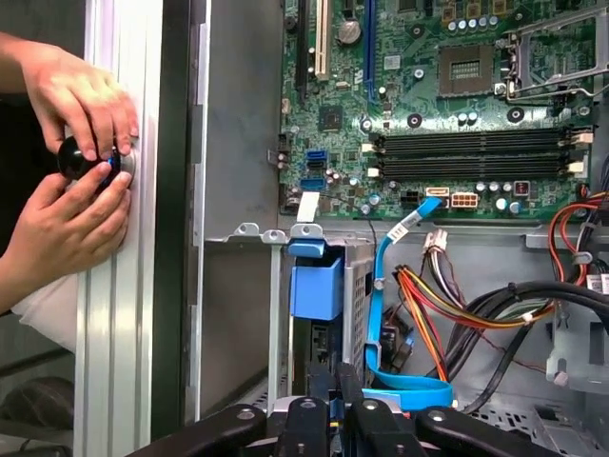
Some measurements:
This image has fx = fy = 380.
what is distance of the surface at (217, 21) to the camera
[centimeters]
about 26.2 centimeters
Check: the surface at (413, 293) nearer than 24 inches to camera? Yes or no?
yes
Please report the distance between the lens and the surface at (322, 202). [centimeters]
about 34.0 centimeters
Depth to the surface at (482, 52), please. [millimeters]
about 296 millimeters
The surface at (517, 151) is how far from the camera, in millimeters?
about 287 millimeters
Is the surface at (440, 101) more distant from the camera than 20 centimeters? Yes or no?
yes
